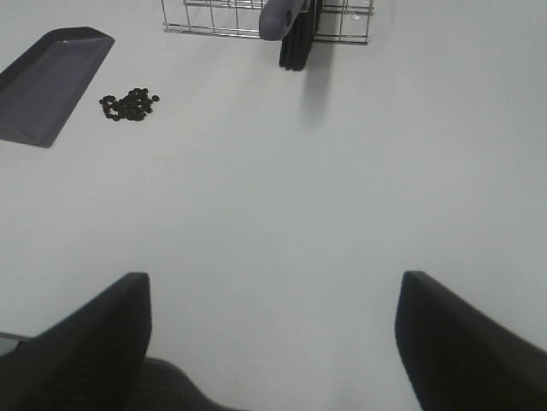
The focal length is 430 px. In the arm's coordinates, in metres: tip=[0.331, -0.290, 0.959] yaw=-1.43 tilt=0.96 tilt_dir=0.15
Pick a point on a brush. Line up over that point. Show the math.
Brush: at (290, 21)
Going straight down, the gripper lands: below the image
Offset right in the image ≈ 0.019 m
Offset up in the image ≈ 0.320 m
Image right, in the arm's axes = (cos(yaw), sin(yaw)) = (cos(-1.43), sin(-1.43)) = (0.140, -0.990)
Image up, in the arm's axes = (-sin(yaw), cos(yaw)) = (0.990, 0.140)
Move = offset right * image right + offset up * image up = 0.019 * (0.140, -0.990) + 0.320 * (0.990, 0.140) = (0.319, 0.026) m
Goal = tip + move = (0.331, -0.290) + (0.319, 0.026) = (0.650, -0.264) m
Distance to move = sqrt(0.319^2 + 0.026^2) = 0.320 m
Lined up already (within 0.02 m)? 0.320 >= 0.02, so no
